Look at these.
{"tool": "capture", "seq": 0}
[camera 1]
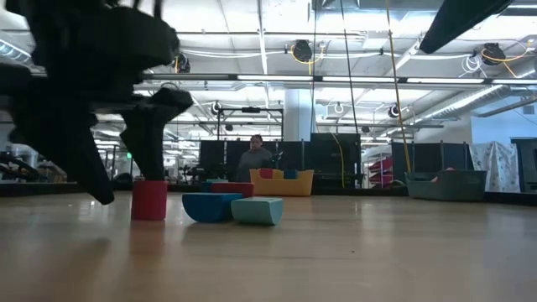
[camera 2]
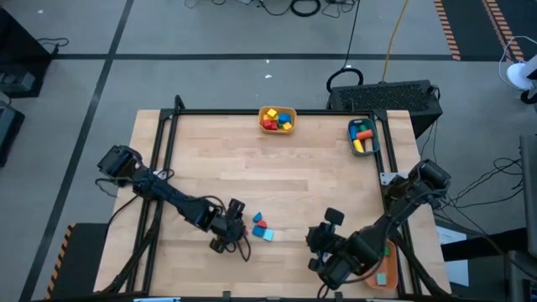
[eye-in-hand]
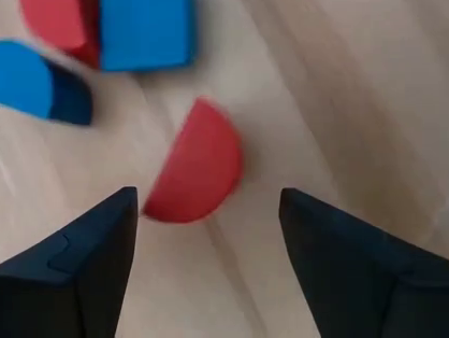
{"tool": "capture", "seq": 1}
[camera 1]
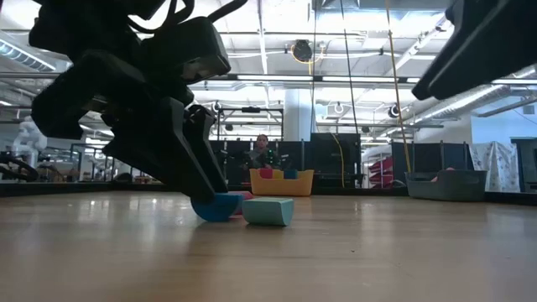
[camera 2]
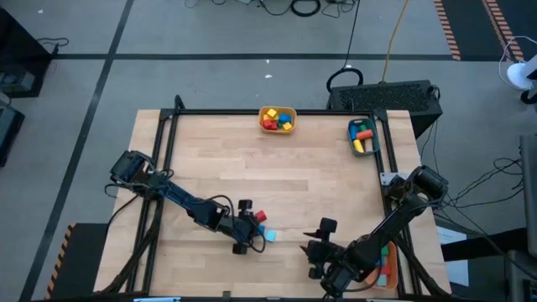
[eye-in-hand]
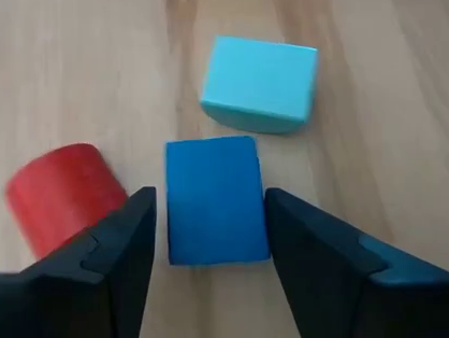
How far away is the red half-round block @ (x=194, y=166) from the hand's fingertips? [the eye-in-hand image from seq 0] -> 15 millimetres.
